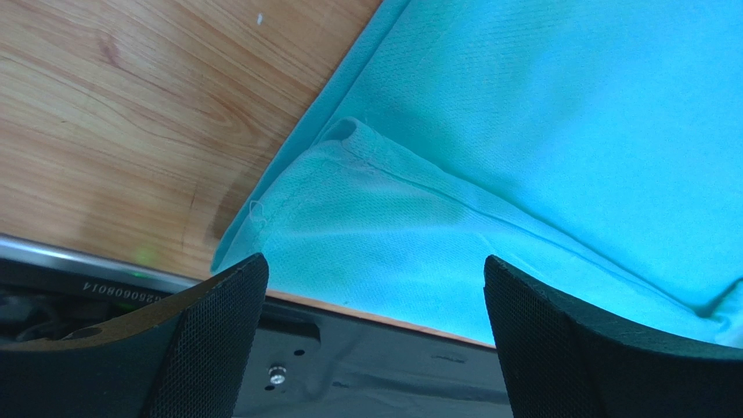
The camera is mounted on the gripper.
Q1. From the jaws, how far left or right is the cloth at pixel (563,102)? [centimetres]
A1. 7.9 centimetres to the right, roughly.

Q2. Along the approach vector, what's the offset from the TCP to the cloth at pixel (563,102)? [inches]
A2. Roughly 2.2 inches.

